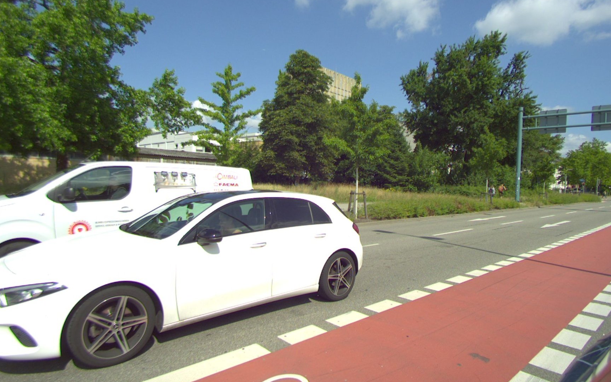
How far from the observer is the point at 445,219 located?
1701cm

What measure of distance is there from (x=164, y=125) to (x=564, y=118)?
28.6 m

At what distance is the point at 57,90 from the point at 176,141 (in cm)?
4500

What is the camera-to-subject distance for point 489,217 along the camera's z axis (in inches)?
724

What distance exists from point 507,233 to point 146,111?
17.5 m

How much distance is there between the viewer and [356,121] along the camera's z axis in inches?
568

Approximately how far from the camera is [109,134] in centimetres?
1644

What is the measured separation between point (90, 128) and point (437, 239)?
596 inches

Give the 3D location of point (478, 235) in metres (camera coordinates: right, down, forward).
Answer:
(5.58, 1.39, 11.33)

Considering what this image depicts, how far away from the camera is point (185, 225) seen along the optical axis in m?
3.49

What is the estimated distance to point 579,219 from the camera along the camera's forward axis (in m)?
17.7

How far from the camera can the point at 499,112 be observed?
3868 cm

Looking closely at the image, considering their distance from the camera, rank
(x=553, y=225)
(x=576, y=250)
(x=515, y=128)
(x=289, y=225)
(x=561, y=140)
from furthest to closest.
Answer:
(x=561, y=140) → (x=515, y=128) → (x=553, y=225) → (x=576, y=250) → (x=289, y=225)

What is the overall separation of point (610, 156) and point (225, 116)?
8743 cm

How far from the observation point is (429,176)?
34.1 metres

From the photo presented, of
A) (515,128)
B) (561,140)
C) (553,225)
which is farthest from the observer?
(561,140)

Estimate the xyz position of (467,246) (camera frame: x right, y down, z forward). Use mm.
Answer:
(4287, 1401, 9260)

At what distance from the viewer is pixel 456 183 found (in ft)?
139

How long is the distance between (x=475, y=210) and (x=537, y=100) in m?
22.3

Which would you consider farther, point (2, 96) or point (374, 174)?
point (374, 174)

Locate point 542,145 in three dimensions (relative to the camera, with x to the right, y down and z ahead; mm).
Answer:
(35227, -6548, 51892)

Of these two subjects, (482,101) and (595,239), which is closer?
(595,239)
